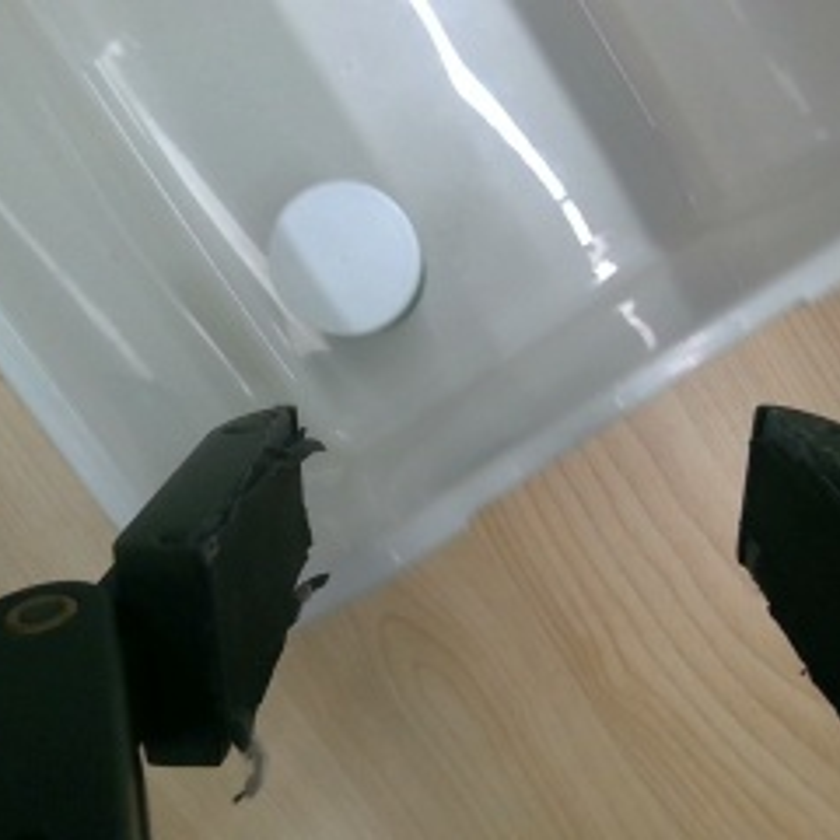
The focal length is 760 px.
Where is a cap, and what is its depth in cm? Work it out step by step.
Location: (344, 264)
Endpoints: (309, 187), (381, 331)
Size in pixels = √((381 − 309)² + (331 − 187)²) = 161 px
Actual size ≈ 4.2 cm
Depth = focal length × actual size ÷ size in pixels = 760 × 4.2 ÷ 161 = 19.8 cm
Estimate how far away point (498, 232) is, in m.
0.255
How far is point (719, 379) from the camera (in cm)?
26.4
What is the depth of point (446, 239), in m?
0.255
